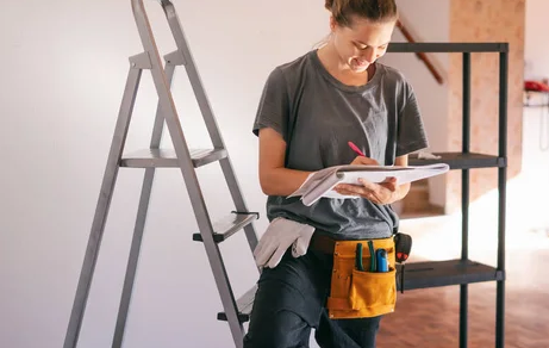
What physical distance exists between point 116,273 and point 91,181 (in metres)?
0.35

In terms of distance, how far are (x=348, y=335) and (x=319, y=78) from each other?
72 centimetres

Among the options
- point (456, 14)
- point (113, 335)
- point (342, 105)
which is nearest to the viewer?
point (342, 105)

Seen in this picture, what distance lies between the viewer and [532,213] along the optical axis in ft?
25.9

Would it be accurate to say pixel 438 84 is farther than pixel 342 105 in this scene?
Yes

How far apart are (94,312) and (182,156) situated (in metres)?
0.95

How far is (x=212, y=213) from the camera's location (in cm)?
308

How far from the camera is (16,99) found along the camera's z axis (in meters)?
2.84

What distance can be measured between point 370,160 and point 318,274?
1.18ft

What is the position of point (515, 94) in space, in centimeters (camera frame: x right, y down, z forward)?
(227, -75, 780)

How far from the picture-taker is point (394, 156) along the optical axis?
2.36m

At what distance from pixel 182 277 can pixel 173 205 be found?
274 millimetres

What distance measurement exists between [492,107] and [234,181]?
5.66 metres

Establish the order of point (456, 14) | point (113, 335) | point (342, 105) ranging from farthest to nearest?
point (456, 14)
point (113, 335)
point (342, 105)

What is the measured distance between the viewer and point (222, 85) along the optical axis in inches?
120

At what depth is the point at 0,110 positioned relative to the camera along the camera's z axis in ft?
9.29

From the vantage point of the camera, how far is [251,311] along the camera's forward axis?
2.15 m

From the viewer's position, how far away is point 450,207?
784 centimetres

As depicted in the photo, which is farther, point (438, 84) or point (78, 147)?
point (438, 84)

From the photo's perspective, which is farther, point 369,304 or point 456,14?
point 456,14

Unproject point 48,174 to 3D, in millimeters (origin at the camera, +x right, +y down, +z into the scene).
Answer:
(-792, 2, 2896)

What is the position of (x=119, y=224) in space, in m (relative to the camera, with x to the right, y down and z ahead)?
(-0.56, 0.18, 3.00)

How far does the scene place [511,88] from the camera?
7778mm
